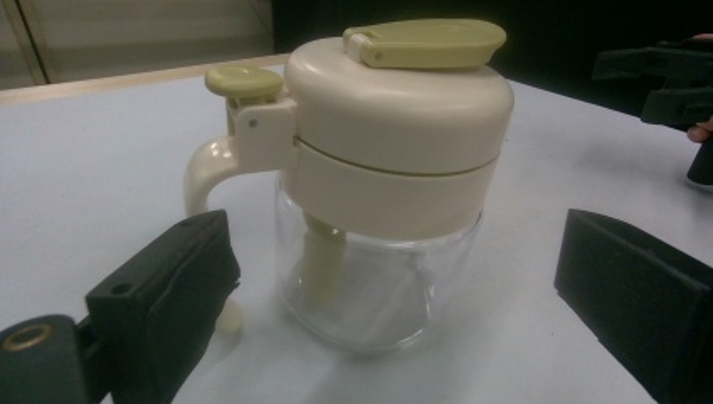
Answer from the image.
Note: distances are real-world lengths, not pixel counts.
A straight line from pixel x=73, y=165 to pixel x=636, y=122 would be 24 inches long.
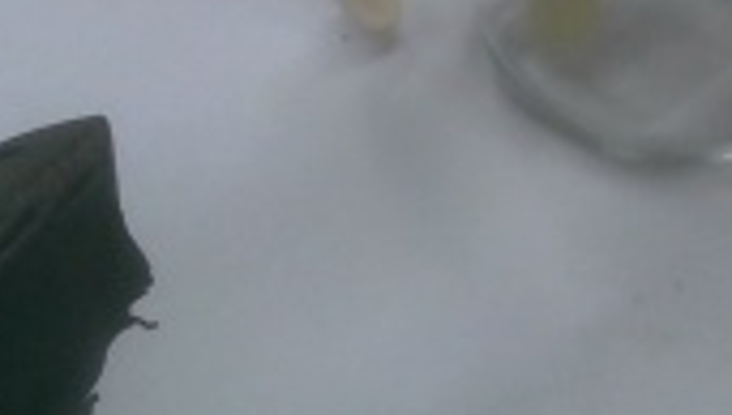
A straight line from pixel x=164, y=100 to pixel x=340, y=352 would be 3 inches long.
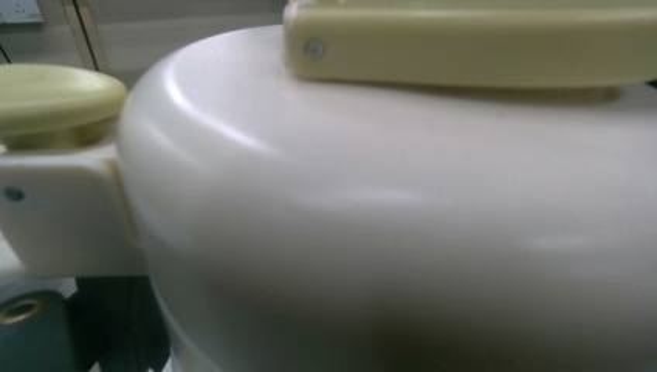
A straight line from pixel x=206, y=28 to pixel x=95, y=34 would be 14 inches long.
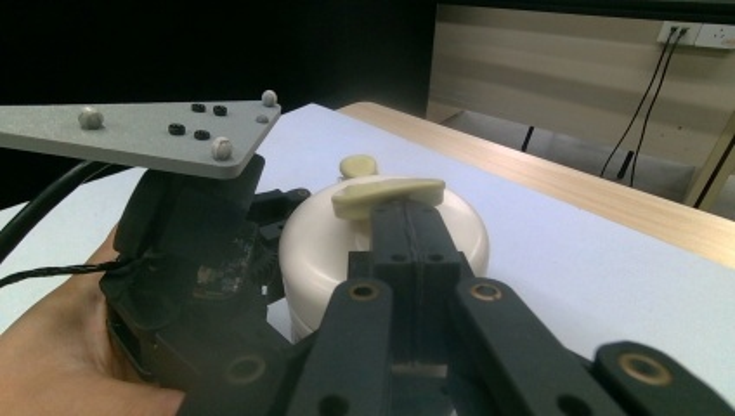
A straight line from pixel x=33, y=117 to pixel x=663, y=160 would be 59 inches long.
